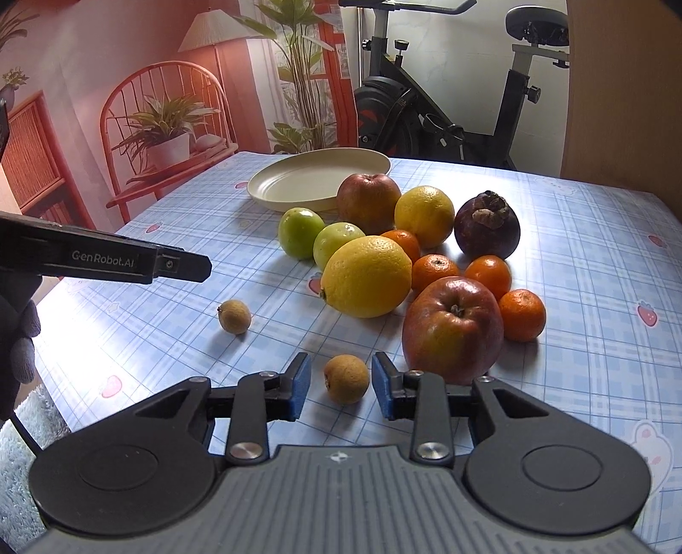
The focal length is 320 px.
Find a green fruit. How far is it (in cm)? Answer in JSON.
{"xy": [301, 226], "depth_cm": 27.6}
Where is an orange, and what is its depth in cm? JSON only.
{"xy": [522, 308], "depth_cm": 17.9}
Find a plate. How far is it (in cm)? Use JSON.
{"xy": [306, 180], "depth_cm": 44.5}
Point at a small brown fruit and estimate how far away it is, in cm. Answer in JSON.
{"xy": [233, 312], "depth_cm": 22.5}
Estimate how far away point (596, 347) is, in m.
0.17
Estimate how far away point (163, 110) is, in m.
0.74
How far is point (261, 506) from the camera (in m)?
0.04
